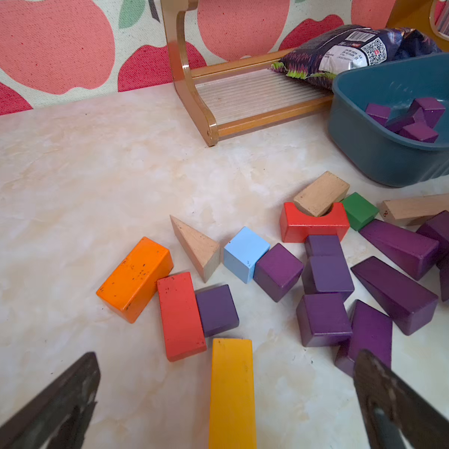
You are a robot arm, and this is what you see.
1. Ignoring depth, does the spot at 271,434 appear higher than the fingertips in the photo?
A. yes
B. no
B
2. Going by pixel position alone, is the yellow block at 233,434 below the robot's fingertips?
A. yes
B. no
A
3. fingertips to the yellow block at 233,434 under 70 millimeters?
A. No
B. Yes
A
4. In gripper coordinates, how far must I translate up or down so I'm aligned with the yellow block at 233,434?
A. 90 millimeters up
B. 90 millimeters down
B
